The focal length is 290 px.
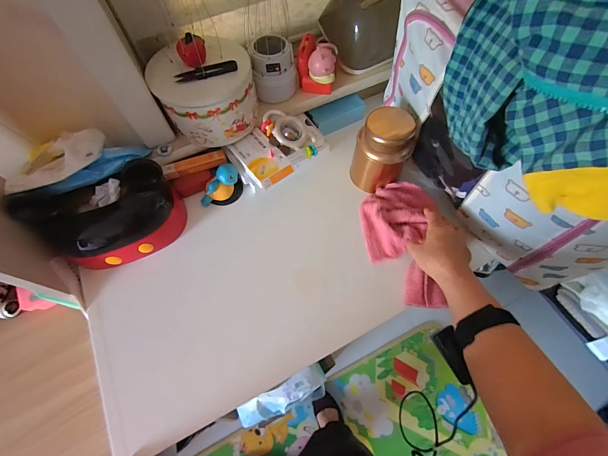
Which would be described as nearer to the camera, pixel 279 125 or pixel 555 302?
pixel 279 125

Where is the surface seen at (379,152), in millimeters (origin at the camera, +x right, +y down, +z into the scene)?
(130, -131, 495)

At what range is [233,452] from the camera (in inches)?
41.22

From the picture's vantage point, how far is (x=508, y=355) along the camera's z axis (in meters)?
0.304

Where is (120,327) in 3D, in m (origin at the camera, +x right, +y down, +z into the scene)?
(-0.297, 0.161, 0.463)

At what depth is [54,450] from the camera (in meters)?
0.470

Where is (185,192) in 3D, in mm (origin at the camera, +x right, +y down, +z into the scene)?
(-235, -71, 571)

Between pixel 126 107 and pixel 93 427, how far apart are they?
535mm

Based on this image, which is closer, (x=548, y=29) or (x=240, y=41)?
(x=548, y=29)

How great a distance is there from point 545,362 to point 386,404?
99.8 cm

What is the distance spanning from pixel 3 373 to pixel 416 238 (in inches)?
30.46

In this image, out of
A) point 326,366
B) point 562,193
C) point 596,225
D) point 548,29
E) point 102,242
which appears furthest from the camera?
point 326,366

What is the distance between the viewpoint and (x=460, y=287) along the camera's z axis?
1.224 ft

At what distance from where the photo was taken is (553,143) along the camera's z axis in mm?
253

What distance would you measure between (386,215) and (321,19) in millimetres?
416

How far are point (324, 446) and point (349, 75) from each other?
85.1 cm

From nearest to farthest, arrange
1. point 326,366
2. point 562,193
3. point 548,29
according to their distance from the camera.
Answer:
point 548,29 < point 562,193 < point 326,366

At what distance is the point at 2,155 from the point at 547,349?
1.695 meters

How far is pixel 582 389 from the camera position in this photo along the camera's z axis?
42.93 inches

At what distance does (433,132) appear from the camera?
0.463 m

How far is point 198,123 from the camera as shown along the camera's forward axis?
479mm

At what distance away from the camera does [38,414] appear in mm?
494
